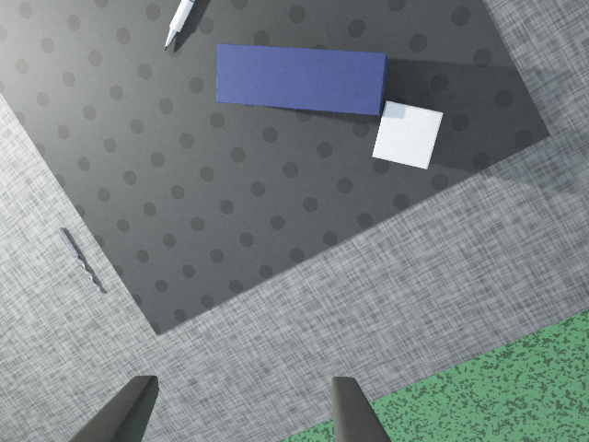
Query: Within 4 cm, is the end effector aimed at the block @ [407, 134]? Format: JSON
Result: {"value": false}
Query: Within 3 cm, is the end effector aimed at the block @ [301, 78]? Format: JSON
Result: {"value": false}
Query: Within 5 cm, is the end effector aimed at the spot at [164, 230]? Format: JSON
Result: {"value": false}
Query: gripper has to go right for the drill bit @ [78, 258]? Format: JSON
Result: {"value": false}
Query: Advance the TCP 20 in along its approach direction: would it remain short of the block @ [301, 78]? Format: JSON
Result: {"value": false}
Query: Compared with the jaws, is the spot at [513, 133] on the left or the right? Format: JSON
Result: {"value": "right"}
